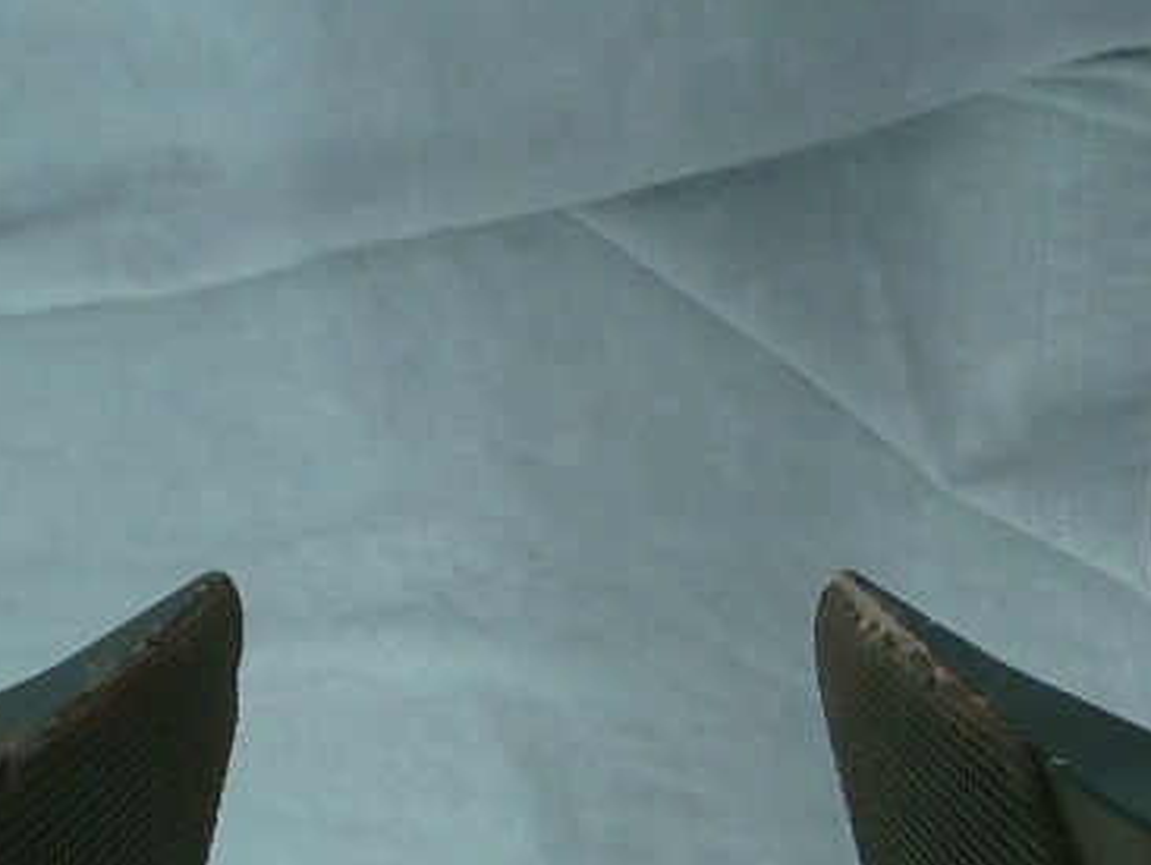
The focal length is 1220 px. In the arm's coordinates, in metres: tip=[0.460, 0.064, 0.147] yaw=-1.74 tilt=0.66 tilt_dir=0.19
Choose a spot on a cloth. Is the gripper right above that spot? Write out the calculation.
Cloth: at (514, 174)
Going straight down, the gripper lands at: (687, 391)
Offset right in the image ~ -0.037 m
Offset up in the image ~ 0.046 m
Image right, in the arm's axes = (cos(yaw), sin(yaw)) = (cos(-1.74), sin(-1.74)) = (-0.168, -0.986)
Image up, in the arm's axes = (-sin(yaw), cos(yaw)) = (0.986, -0.168)
Move = offset right * image right + offset up * image up = -0.037 * (-0.168, -0.986) + 0.046 * (0.986, -0.168) = (0.052, 0.029) m
Target = tip + move = (0.460, 0.064) + (0.052, 0.029) = (0.512, 0.093) m
Length of the move = sqrt(0.052**2 + 0.029**2) = 0.060 m
Lined up (within 0.02 m)? 0.060 >= 0.02, so no
